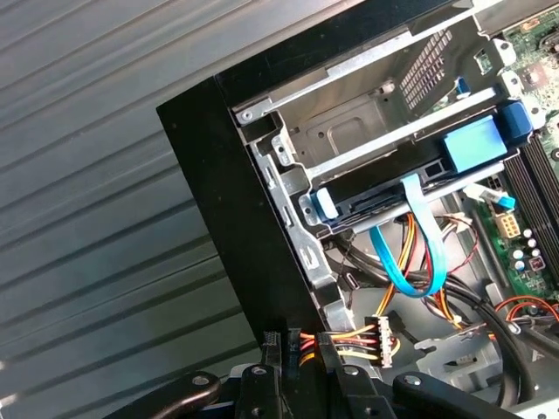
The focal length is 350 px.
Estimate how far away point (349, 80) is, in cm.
27.1
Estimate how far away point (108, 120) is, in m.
0.367
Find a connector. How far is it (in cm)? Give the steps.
Location: (507, 224)
Opposite edges: (504, 214), (512, 238)
Size in the image = sqrt((512 - 504)**2 + (238 - 214)**2) = 25 px
Real size ~ 2.2 cm
Depth = focal length * real size / size in the image = 350 * 2.2 / 25 = 30.8 cm
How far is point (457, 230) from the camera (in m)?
0.307
